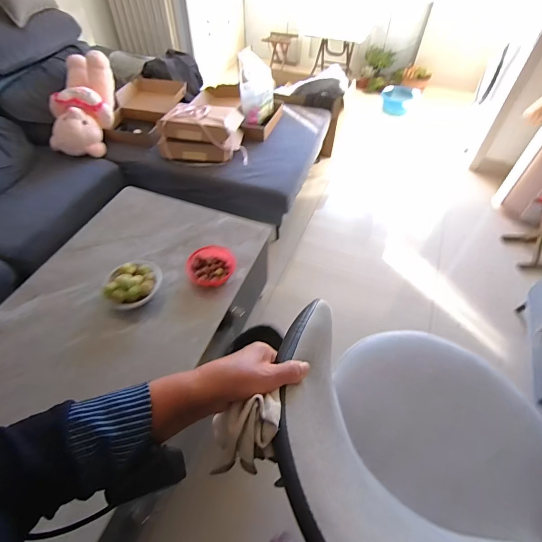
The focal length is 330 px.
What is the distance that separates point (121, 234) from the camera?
134.3 cm

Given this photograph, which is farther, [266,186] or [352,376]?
[266,186]

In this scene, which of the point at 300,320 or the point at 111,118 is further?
the point at 111,118

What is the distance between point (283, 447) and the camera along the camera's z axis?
32.3cm

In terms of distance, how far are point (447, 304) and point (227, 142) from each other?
4.626ft

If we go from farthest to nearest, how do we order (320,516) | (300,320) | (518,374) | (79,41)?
(79,41) → (518,374) → (300,320) → (320,516)

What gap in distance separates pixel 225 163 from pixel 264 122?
444 millimetres

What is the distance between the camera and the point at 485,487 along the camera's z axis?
1.990 feet

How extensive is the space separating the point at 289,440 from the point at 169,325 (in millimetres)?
871

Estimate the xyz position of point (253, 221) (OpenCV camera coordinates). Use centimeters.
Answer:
(-7.9, -21.2, 141.1)

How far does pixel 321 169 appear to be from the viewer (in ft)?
8.03

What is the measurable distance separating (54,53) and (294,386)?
247.5cm

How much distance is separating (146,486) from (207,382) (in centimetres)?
10.8

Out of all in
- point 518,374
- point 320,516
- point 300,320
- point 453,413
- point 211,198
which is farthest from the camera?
point 211,198

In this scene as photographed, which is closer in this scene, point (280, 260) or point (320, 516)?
point (320, 516)

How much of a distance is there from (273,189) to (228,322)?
87.6 cm

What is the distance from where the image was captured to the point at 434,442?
2.185ft

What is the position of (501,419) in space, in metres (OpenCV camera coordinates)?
(0.440, 0.283, 0.672)

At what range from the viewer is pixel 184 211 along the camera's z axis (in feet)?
4.79

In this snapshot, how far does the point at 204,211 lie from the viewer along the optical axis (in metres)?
1.47

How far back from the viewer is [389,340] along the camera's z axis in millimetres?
789

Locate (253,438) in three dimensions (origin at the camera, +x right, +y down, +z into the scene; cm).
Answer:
(-1.8, 16.3, 32.9)

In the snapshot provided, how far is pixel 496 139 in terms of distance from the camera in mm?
2237
